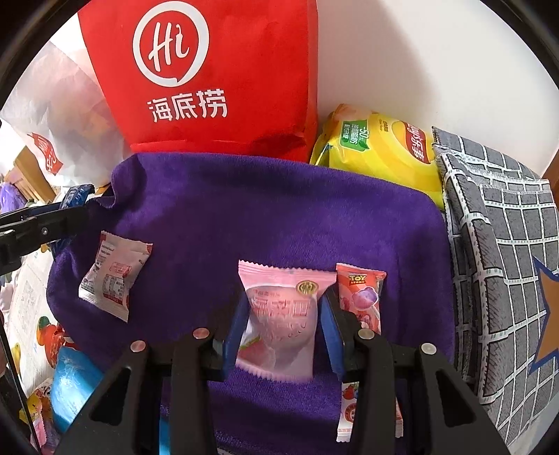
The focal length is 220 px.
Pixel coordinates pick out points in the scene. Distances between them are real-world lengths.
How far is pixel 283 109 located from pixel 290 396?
0.644 feet

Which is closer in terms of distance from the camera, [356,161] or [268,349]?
[268,349]

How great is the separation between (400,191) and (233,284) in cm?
15.2

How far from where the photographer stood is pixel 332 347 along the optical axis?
0.080m

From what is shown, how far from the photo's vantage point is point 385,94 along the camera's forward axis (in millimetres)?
195

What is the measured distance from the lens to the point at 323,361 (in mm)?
119

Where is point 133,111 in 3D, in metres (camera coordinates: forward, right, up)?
(0.159, -0.160, 0.135)

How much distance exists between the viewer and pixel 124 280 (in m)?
0.136

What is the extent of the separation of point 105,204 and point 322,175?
8.92 inches

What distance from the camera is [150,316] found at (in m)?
0.136

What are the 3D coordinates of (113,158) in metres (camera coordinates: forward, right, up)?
(0.215, -0.238, 0.111)

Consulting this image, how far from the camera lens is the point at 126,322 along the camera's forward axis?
129 millimetres

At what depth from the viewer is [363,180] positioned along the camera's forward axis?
0.543ft

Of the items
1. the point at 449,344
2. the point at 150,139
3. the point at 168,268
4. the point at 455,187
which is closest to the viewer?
the point at 449,344

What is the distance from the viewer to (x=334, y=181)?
17.2 cm

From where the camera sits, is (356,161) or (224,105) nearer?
(224,105)

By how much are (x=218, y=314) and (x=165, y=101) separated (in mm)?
189

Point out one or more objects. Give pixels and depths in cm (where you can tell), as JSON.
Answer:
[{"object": "red Toy Story candy packet", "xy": [360, 294], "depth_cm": 12.8}, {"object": "pink snack packet", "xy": [279, 315], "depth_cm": 10.5}, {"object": "yellow chip bag", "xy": [380, 151], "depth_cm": 17.4}, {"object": "grey grid-patterned pouch", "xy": [499, 245]}]
